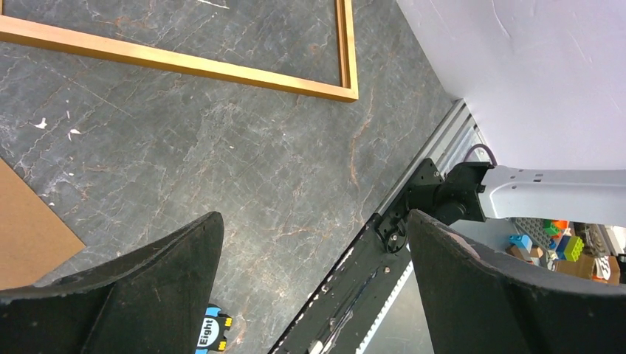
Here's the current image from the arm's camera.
- Would the gripper have to move left or right to meet the light wood moulding?
A) right
B) left
- B) left
- Robot, how far forward along the approach axis is the light wood moulding from your fingertips?
A) 5 centimeters
B) 10 centimeters
C) 20 centimeters
- C) 20 centimeters
